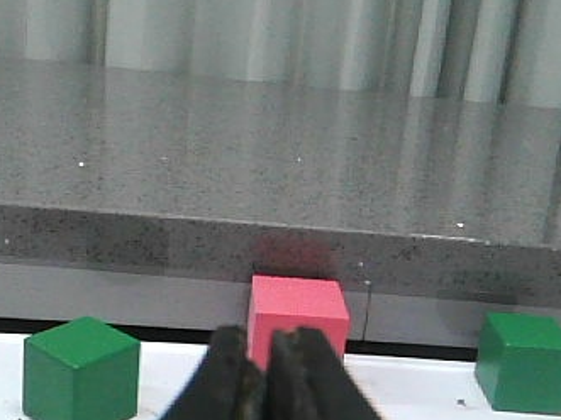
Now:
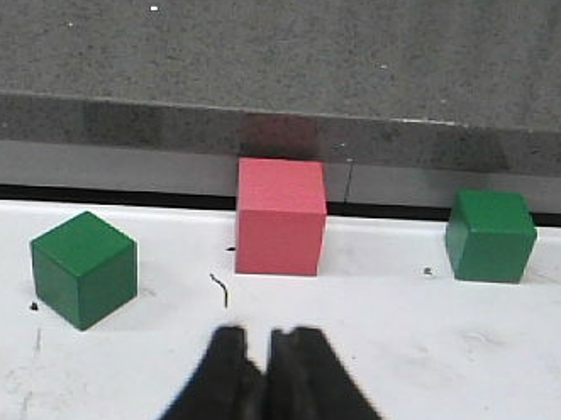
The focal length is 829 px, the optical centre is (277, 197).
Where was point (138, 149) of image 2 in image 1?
[144, 271]
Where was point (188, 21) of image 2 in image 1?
[199, 167]
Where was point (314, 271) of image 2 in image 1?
hidden
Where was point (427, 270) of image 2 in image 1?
[461, 401]
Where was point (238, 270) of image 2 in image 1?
hidden
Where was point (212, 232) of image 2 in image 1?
hidden
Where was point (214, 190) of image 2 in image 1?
[223, 322]
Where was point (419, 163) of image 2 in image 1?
[441, 288]
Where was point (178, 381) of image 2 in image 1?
out of view
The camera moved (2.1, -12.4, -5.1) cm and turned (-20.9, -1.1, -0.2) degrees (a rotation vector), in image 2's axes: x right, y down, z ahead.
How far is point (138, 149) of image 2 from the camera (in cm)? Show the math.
In image 1: (144, 271)
Lens distortion: small
With the camera's turn undone = (144, 271) rotated by (20.9, 1.1, 0.2) degrees = (156, -38)
Parallax in y = -38 - 149 = -187 px
Pixels from centre = -38 - 197 = -235 px
Depth = (focal length · move down - pixels from centre · move ahead) / parallax = (829 · (-12.4) - (-235) · (-5.1)) / (-187) = (-10279.6 - 1198.5) / (-187) = -11478.1 / (-187) = 61.4 cm
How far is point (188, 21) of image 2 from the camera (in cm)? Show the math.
In image 1: (199, 167)
Lens distortion: small
With the camera's turn undone = (199, 167) rotated by (20.9, 1.1, 0.2) degrees = (210, -154)
Parallax in y = -154 - 21 = -175 px
Pixels from centre = -154 - 197 = -351 px
Depth = (focal length · move down - pixels from centre · move ahead) / parallax = (829 · (-12.4) - (-351) · (-5.1)) / (-175) = (-10279.6 - 1790.1) / (-175) = -12069.7 / (-175) = 69.0 cm
